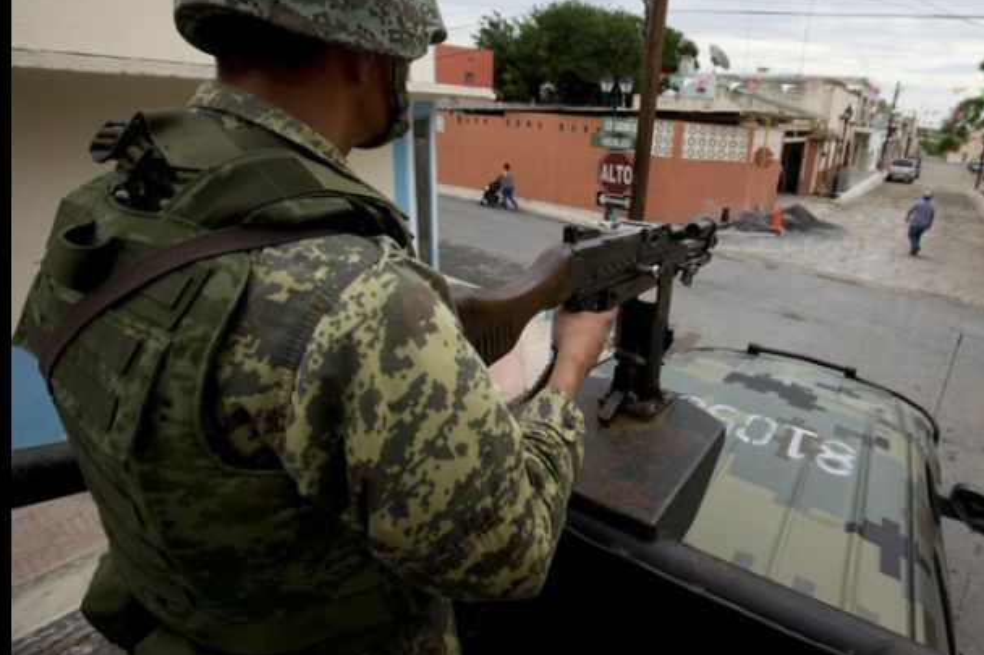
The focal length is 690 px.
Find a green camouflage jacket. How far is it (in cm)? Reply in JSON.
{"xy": [376, 427], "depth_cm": 63.6}
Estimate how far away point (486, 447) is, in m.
0.684
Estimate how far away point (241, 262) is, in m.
0.650
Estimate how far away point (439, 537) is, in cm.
66.5
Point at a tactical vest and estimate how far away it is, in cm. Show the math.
Pixel: (165, 392)
Endpoints: (151, 115), (248, 654)
Span in pixels = sqrt((248 - 151)^2 + (654 - 115)^2) = 548 px
Physical span ≈ 55.6 cm
Depth = focal length * physical span / span in pixels = 690 * 55.6 / 548 = 70.0 cm
